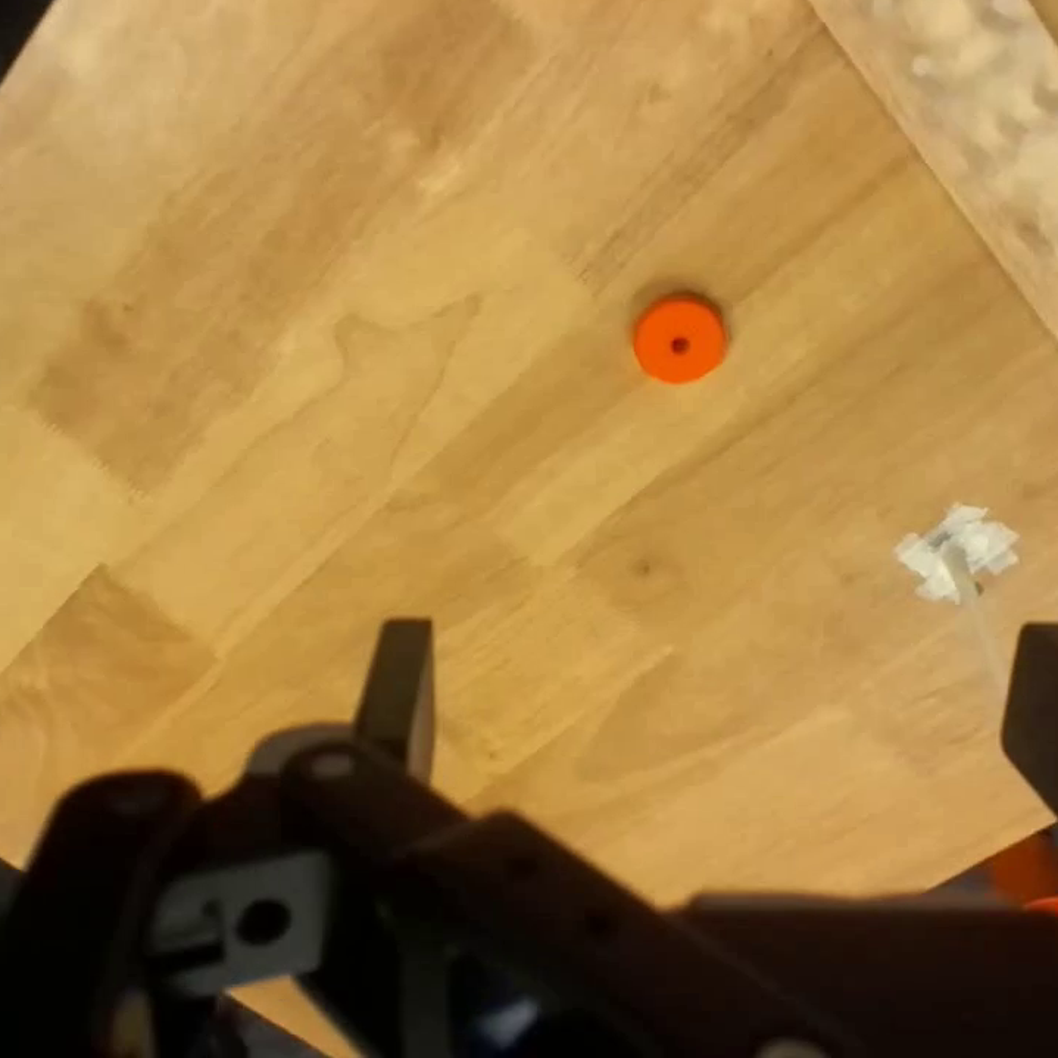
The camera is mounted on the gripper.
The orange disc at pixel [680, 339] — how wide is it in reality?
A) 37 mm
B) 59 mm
A

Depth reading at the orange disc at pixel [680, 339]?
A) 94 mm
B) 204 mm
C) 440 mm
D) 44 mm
C

